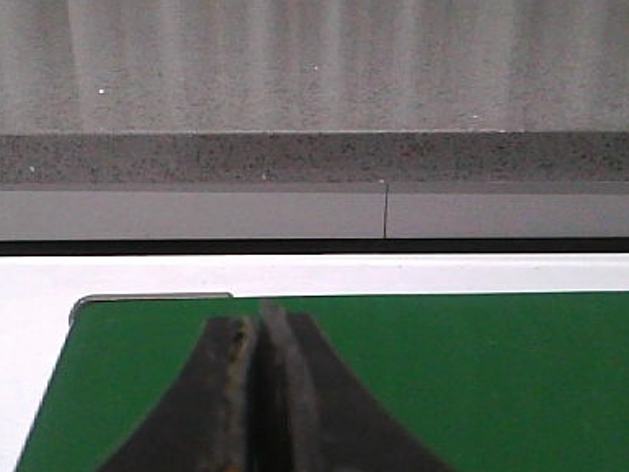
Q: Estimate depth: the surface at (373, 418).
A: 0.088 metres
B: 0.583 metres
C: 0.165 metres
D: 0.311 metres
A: A
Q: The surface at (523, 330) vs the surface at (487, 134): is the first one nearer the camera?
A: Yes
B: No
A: A
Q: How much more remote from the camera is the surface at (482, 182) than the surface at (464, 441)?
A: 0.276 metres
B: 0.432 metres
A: A
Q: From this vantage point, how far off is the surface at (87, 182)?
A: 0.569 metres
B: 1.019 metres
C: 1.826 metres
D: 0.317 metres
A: A
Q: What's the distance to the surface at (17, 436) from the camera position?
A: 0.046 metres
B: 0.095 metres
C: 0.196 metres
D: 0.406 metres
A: D
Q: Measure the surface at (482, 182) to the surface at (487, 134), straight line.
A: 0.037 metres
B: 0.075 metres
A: A
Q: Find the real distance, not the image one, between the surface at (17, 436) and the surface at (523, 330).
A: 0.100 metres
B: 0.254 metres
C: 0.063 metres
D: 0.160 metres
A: B
